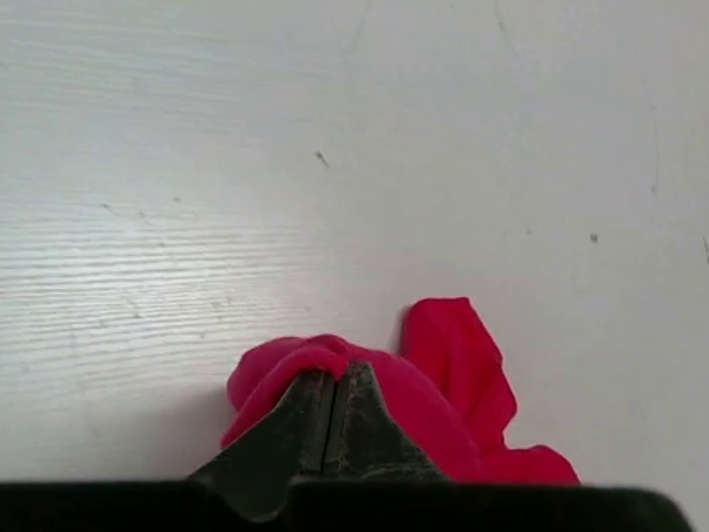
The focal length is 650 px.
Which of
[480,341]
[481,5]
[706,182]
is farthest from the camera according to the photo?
[706,182]

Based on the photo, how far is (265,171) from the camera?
1.249ft

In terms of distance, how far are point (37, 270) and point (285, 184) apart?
0.462 ft

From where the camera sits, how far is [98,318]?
0.334 metres

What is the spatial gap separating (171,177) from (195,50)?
0.255 feet

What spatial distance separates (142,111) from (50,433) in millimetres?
177

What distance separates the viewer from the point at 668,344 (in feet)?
1.541

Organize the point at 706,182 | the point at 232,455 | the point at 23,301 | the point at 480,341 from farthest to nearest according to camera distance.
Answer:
the point at 706,182 > the point at 480,341 > the point at 23,301 > the point at 232,455

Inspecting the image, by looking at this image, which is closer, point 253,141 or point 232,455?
point 232,455

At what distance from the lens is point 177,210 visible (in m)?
0.359

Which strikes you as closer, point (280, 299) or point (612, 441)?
point (280, 299)

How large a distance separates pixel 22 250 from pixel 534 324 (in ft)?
1.012

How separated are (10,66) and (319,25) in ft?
0.580

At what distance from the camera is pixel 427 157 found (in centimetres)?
42.2

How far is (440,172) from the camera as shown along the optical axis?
1.388 feet

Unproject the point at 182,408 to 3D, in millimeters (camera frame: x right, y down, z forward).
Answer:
(-91, 76, 341)

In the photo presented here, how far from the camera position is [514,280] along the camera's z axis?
0.430m

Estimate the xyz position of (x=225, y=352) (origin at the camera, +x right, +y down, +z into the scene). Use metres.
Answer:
(-0.070, 0.048, 0.354)

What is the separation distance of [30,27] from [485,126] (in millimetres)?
277

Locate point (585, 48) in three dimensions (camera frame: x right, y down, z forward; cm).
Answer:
(17.3, -16.2, 48.8)

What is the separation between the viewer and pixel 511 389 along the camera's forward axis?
1.360 ft

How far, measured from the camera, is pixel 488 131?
44.2 centimetres

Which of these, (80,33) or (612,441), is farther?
(612,441)
